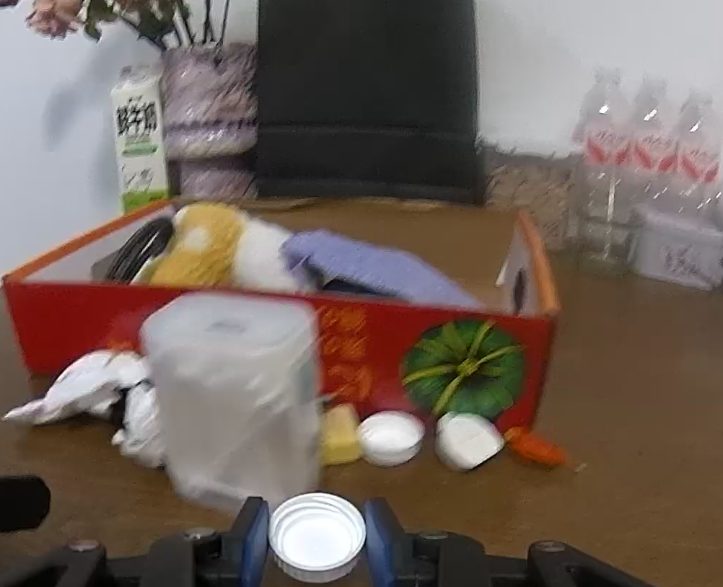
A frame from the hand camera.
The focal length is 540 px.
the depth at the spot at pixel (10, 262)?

~95 cm

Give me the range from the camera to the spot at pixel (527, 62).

~62 cm

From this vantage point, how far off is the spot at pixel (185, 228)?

~36 cm

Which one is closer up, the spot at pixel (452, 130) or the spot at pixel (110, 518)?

the spot at pixel (110, 518)

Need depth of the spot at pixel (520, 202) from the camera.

~57 cm

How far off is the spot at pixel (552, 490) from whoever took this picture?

~23 cm

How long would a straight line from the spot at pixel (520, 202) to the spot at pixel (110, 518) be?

~51 cm

